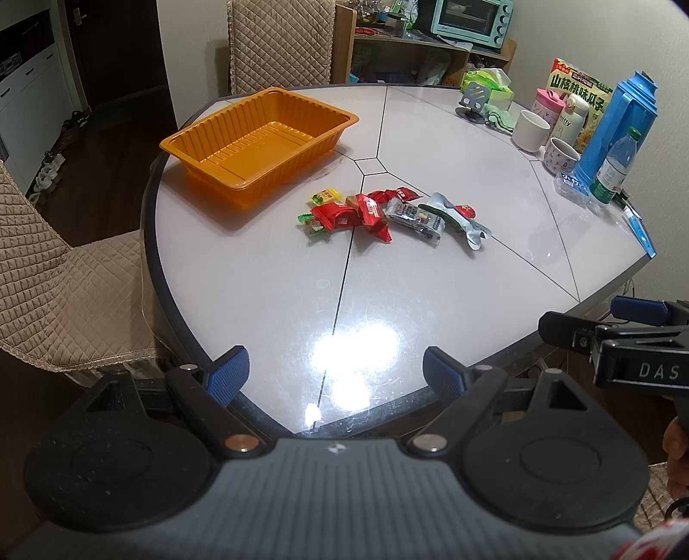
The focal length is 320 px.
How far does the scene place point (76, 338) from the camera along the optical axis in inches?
24.07

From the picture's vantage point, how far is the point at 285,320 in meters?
0.358

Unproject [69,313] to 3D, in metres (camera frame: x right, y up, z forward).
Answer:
(-0.726, -0.113, 0.645)

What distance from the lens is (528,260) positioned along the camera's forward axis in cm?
44.7

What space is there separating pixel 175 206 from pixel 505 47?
171.9 cm

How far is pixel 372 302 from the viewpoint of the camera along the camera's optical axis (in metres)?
0.381

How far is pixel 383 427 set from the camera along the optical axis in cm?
30.1

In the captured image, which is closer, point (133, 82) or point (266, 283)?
point (266, 283)

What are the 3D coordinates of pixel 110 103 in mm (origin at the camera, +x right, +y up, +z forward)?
(-2184, 1638, 2209)

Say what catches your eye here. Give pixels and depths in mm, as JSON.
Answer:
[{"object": "grey printed packet", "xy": [416, 216], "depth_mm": 440}, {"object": "empty orange plastic tray", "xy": [259, 142], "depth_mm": 553}, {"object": "silver-green pouch", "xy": [457, 218], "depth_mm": 448}]

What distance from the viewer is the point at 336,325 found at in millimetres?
360

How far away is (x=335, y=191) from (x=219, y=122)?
10.07 inches

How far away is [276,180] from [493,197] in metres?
0.383

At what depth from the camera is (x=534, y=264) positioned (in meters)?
0.444

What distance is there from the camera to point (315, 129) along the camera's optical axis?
22.19 inches

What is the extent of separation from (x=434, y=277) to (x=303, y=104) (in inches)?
15.81

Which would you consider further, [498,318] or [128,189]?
[128,189]

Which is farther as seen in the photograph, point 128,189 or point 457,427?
point 128,189
